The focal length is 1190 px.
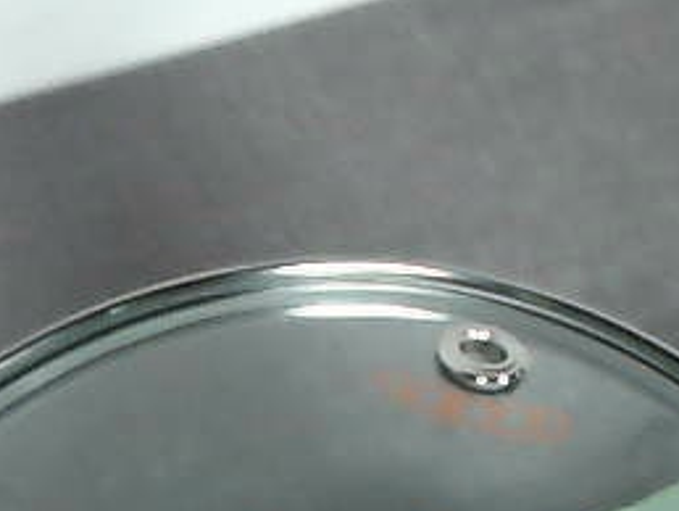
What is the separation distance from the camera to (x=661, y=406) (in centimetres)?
17.2

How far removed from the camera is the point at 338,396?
0.174 metres

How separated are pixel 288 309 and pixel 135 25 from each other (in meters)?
0.432

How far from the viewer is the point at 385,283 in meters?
0.175

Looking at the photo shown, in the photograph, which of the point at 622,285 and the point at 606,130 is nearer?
the point at 622,285

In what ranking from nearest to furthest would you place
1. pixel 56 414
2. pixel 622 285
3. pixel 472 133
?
pixel 56 414
pixel 622 285
pixel 472 133

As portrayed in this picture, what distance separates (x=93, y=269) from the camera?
52.8 centimetres

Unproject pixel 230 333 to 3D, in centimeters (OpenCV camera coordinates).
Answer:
(-1.6, 1.1, 17.2)

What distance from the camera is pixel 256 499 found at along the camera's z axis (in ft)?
0.556

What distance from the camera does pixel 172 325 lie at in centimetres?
17.0

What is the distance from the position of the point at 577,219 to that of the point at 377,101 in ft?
0.371

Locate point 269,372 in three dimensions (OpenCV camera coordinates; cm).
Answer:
(-1.0, 1.7, 17.2)

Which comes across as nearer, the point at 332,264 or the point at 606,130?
the point at 332,264

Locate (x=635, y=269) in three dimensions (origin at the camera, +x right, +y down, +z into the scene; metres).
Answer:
(0.131, 0.006, 0.525)

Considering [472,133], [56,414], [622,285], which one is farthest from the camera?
[472,133]

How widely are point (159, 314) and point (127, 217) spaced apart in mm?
382

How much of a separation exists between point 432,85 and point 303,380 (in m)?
0.427

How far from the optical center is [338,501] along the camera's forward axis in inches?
6.78

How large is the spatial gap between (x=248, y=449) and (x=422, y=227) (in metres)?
0.371

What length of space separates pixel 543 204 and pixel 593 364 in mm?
378

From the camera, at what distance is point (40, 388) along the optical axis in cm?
16.4

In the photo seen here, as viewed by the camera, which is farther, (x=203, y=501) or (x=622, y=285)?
(x=622, y=285)

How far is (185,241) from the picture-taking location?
1.753ft
